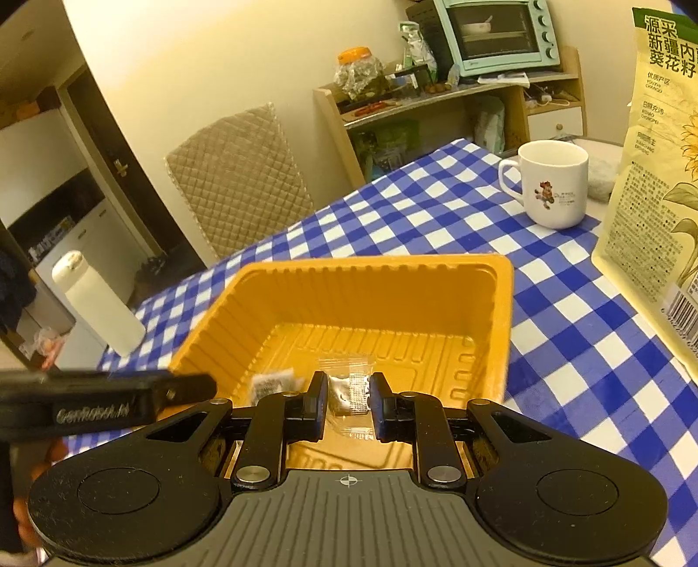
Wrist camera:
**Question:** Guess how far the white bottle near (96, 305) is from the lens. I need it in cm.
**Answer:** 38.2 cm.

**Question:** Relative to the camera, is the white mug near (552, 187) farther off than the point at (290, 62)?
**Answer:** No.

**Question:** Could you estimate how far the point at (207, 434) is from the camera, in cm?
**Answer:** 6.9 cm.

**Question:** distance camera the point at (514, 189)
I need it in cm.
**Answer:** 38.8 cm.

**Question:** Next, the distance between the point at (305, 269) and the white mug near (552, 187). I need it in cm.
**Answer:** 26.7 cm.

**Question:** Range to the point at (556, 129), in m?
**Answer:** 0.844 m.

